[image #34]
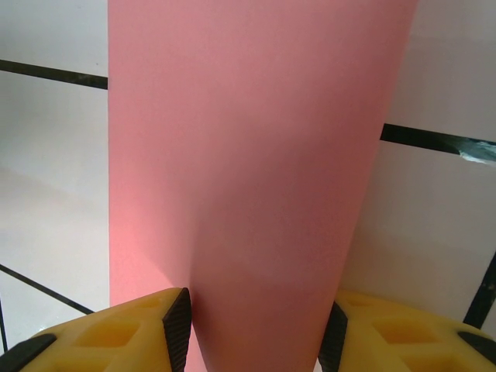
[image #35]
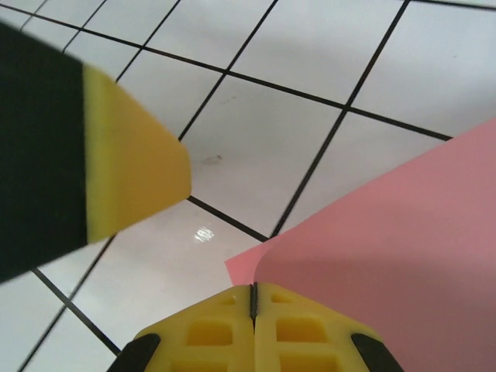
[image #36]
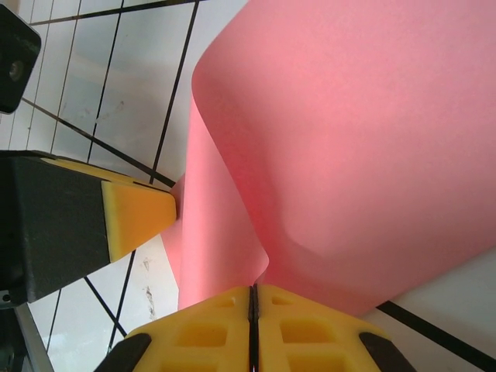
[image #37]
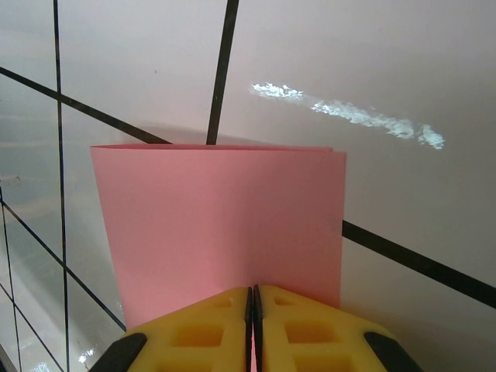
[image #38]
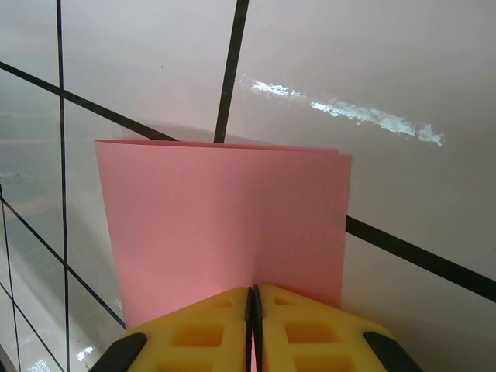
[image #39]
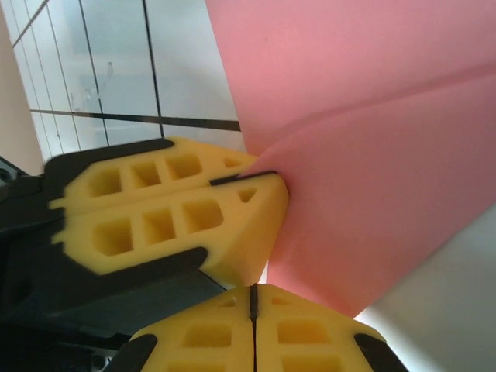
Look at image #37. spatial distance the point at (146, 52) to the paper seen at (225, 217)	0.063 metres
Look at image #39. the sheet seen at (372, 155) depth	0.079 metres
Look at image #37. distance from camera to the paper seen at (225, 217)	0.092 metres
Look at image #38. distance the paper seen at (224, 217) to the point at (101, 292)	0.108 metres
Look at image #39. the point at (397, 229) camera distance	0.079 metres
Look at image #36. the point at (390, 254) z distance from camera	0.090 metres
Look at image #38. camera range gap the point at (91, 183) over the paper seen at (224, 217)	0.050 metres
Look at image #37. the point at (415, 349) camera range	0.070 metres
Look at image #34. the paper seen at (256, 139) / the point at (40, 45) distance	0.091 metres
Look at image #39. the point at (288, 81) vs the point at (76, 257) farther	the point at (288, 81)
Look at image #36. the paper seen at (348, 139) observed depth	0.102 metres
